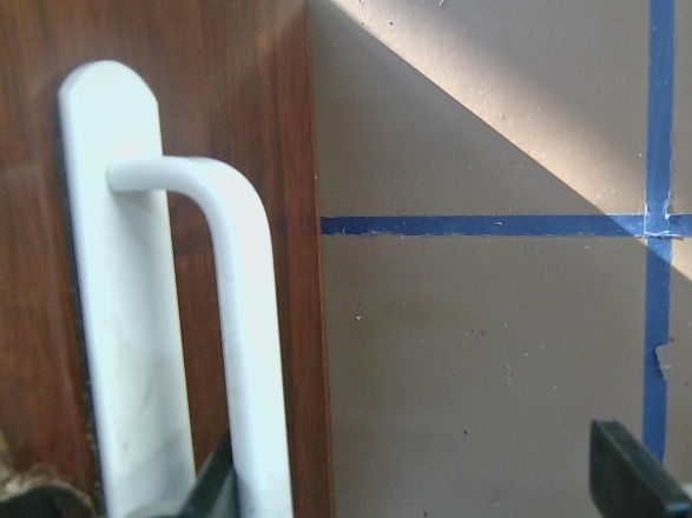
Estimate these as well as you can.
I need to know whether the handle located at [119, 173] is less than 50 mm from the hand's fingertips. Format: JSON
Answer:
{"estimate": false}
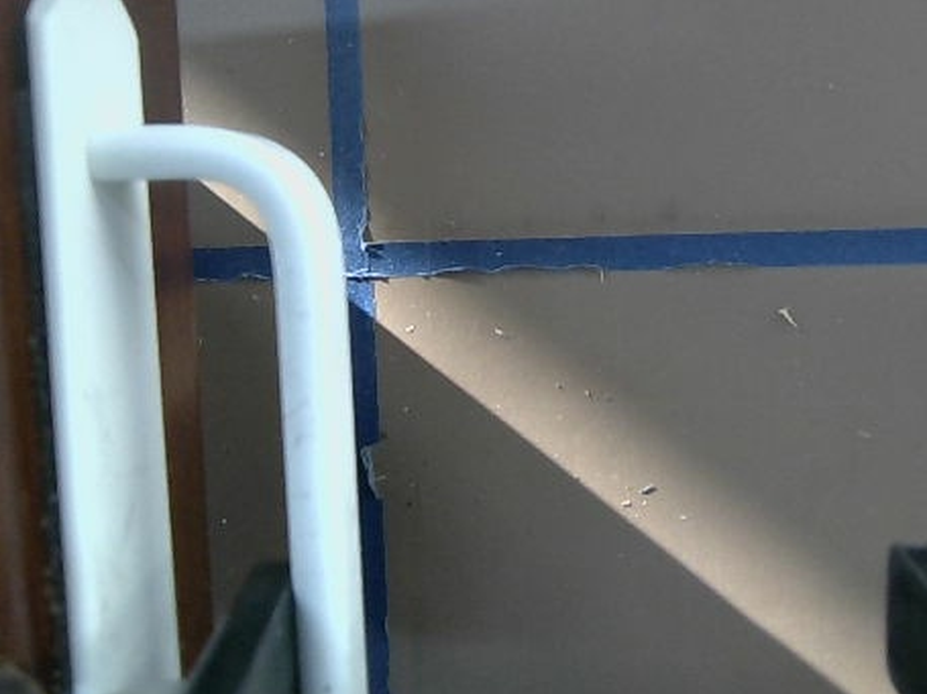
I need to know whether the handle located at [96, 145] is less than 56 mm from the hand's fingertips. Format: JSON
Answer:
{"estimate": false}
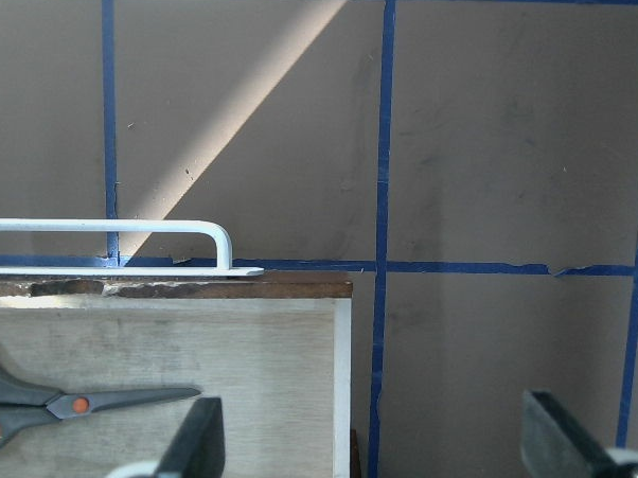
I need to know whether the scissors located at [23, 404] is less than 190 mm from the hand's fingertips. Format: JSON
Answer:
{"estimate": false}
